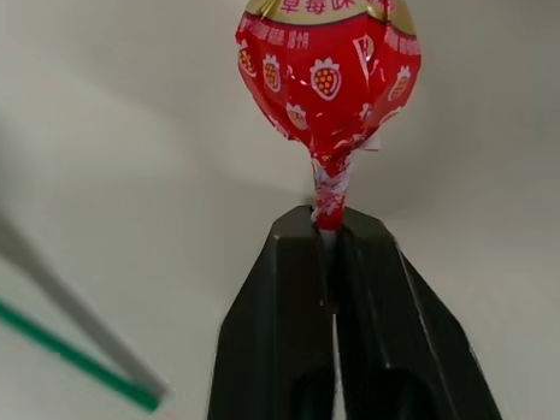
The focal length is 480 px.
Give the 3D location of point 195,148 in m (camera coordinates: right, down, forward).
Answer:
(-0.019, -0.014, 0.105)

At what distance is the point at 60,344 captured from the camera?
127mm

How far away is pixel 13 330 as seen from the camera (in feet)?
0.416

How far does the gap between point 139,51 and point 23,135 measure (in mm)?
36

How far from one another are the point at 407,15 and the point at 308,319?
50 millimetres

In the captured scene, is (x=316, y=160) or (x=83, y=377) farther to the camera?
(x=83, y=377)

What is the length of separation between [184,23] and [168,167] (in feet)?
0.104

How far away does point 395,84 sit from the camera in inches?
2.89

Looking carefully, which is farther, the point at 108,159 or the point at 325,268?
the point at 108,159

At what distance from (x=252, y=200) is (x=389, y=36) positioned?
0.048 metres

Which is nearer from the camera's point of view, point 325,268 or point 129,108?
point 325,268

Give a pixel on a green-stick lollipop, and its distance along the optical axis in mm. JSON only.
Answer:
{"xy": [28, 329], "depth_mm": 126}

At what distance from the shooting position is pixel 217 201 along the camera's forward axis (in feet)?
0.351

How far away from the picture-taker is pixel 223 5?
0.096 m

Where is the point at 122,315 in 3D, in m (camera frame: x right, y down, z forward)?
(-0.040, 0.026, 0.121)

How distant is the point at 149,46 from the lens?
100 mm

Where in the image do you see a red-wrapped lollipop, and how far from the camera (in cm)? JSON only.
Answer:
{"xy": [328, 58], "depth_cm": 7.0}

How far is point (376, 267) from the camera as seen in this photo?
0.072 m

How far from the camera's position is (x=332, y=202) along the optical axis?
0.084 meters
